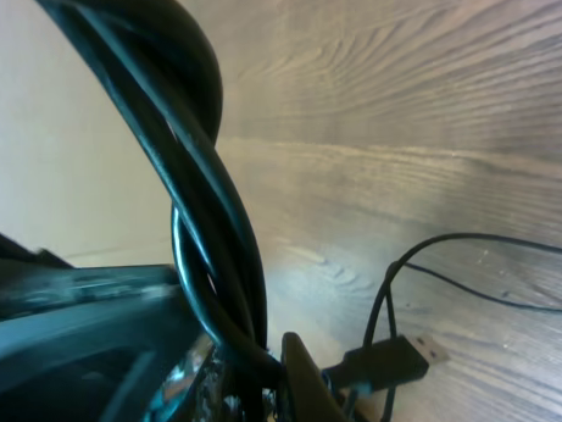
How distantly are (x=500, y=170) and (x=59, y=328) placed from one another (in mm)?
323

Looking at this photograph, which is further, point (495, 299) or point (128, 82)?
point (495, 299)

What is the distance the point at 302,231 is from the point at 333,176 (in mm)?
127

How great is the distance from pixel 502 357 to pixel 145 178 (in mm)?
760

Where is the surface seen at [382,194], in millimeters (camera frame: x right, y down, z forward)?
(112, -18, 441)

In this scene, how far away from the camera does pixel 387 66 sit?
0.403m

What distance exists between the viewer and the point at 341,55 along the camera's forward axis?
462 millimetres

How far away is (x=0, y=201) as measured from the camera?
0.764 meters

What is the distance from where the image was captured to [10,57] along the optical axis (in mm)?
730

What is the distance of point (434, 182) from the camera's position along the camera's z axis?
0.375 metres

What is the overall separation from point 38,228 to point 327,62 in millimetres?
676

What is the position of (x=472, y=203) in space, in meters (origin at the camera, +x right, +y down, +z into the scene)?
(0.164, -0.007, 0.342)

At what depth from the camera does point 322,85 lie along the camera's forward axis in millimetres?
506

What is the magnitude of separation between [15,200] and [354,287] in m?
0.687

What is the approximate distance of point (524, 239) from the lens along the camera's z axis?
12.09 inches

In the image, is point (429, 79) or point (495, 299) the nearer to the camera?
point (495, 299)

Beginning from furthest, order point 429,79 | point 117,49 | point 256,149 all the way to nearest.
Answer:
point 256,149, point 429,79, point 117,49

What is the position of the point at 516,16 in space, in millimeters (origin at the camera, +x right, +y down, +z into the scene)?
(170, -140, 285)

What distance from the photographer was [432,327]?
1.334 feet

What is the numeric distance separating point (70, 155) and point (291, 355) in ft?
2.826

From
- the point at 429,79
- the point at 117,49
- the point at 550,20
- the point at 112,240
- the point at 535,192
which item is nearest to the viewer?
the point at 117,49

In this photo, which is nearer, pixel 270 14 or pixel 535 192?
pixel 535 192

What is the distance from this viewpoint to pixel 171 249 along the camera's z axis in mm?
936
